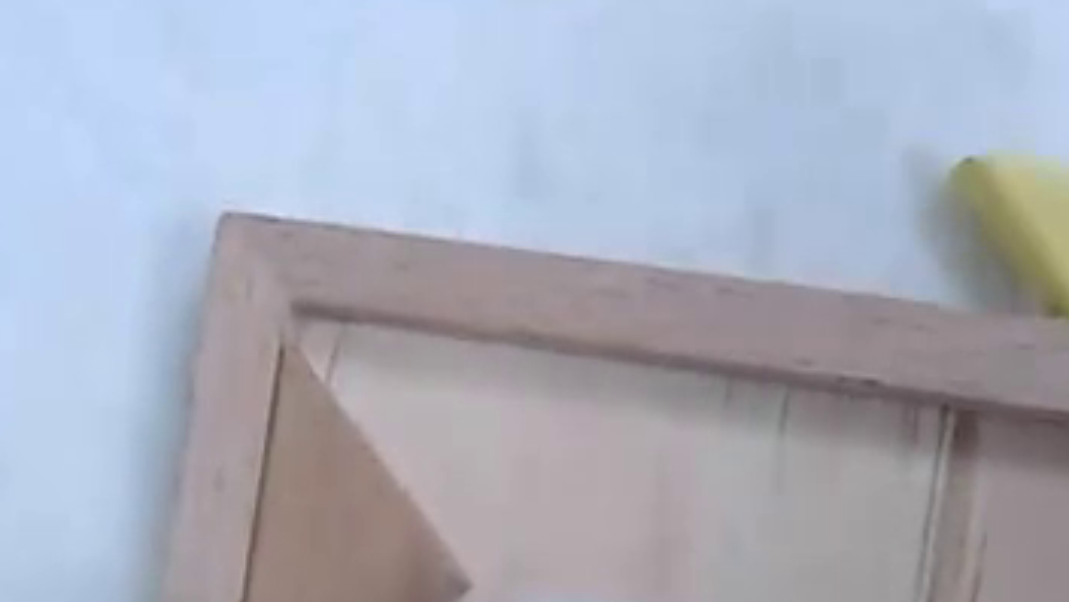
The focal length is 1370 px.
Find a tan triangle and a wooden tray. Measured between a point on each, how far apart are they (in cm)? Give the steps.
Tan triangle: pixel (353, 570), depth ≈ 16.9 cm
Wooden tray: pixel (888, 585), depth ≈ 16.3 cm
Offset in the image plane ≈ 6.4 cm
Depth offset = 16.9 − 16.3 = 0.6 cm
Total distance = √(offset in the image plane² + depth offset²) = √(6.4² + 0.6²) = 6.4 cm
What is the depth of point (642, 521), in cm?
16.7
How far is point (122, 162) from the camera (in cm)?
17.9
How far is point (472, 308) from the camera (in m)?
0.17
